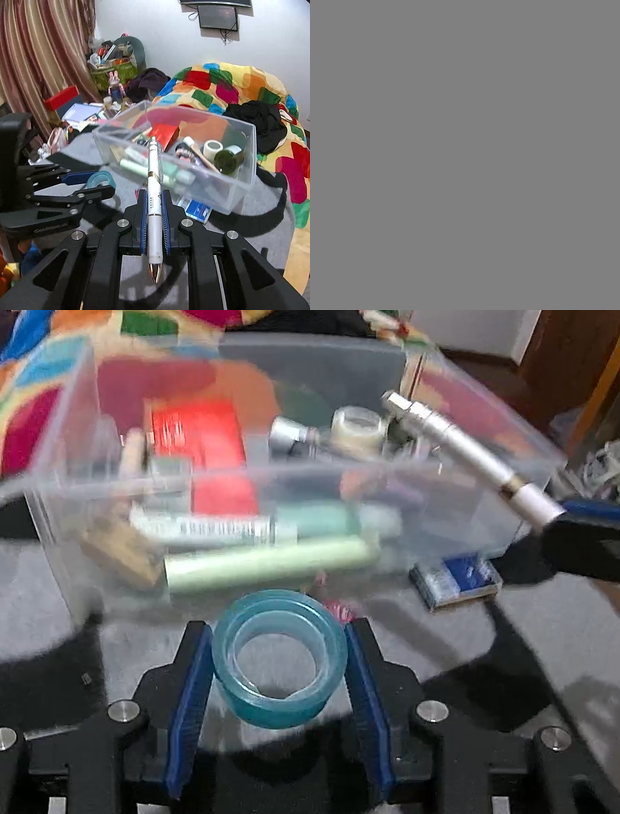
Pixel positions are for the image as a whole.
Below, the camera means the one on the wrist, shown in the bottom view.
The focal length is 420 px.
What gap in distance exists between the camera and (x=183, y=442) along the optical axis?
0.769 ft

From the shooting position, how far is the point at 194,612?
18.3cm

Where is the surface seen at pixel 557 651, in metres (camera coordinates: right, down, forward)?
(0.139, 0.052, 0.202)

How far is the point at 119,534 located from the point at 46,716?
0.079 m

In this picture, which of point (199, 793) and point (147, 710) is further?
point (199, 793)

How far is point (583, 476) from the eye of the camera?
4.364 feet

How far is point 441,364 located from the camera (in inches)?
10.96

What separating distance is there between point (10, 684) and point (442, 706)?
0.160m

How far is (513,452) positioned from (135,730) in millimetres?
247

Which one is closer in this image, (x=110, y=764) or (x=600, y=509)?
(x=110, y=764)

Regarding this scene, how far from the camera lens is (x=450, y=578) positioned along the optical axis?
215 mm

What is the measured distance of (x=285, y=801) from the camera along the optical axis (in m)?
0.134

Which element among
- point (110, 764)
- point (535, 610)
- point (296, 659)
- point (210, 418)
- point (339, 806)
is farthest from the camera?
point (210, 418)

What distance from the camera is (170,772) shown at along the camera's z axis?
6.7 cm

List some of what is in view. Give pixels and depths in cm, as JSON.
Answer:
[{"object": "teal tape roll", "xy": [278, 666], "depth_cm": 17.4}]

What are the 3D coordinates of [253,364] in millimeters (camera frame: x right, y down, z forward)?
(-37, -133, 259)

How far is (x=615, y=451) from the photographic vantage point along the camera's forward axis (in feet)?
4.142

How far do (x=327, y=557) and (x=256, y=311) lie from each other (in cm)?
72.8
